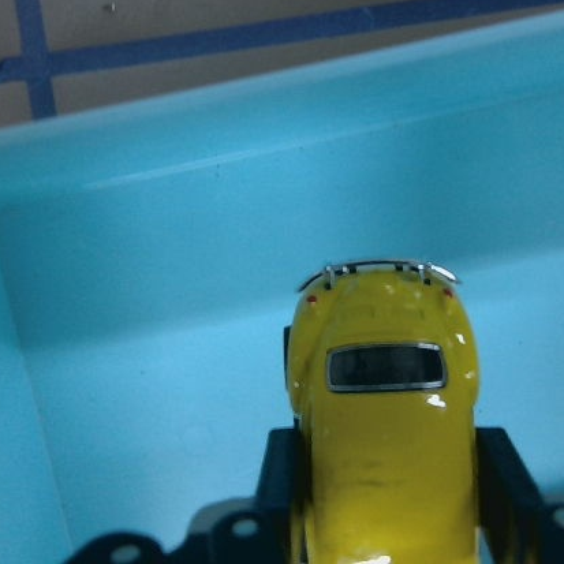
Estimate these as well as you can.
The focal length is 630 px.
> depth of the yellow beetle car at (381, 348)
14.6 cm.
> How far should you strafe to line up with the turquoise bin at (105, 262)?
Left by 10.8 cm.
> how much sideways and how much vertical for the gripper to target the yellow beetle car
Left by 0.3 cm and up by 3.4 cm.
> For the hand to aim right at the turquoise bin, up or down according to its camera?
Up.
